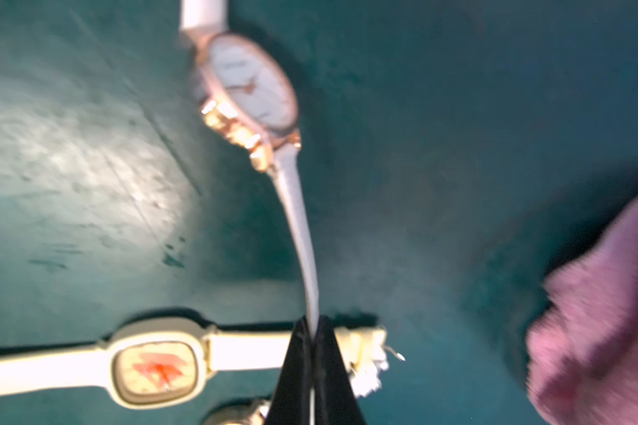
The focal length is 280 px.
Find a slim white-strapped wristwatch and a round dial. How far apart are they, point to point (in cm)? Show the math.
Slim white-strapped wristwatch: pixel (251, 104), depth ~ 8.3 cm
Round dial: pixel (251, 78), depth ~ 8.3 cm
Gap across the image ~ 0.7 cm
Depth gap = 8.3 - 8.3 = 0.0 cm
Total distance = sqrt(gap across the image**2 + depth gap**2) = sqrt(0.7**2 + 0.0**2) = 0.7 cm
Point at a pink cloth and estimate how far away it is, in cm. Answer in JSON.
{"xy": [621, 340], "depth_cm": 12.4}
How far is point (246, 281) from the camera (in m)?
0.11
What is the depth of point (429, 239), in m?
0.13
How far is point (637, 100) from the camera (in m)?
0.13
